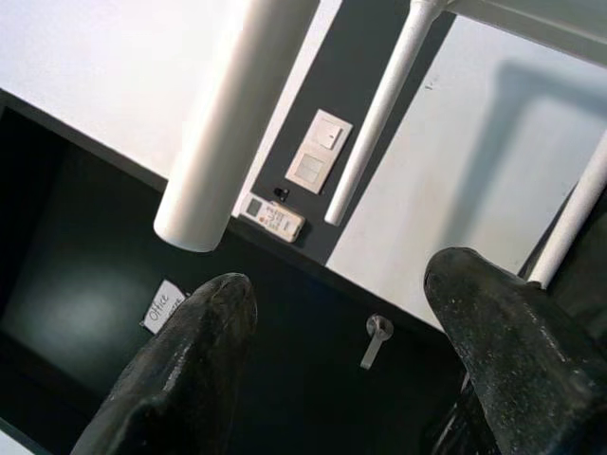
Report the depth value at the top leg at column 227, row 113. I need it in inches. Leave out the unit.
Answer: 5.2
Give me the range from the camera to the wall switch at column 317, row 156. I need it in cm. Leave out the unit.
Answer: 77.7
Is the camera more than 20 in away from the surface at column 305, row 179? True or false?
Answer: True.
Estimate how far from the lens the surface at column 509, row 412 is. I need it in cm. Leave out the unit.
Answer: 6.8
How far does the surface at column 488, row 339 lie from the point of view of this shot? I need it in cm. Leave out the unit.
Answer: 7.5
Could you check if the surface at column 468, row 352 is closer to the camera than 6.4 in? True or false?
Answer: True.
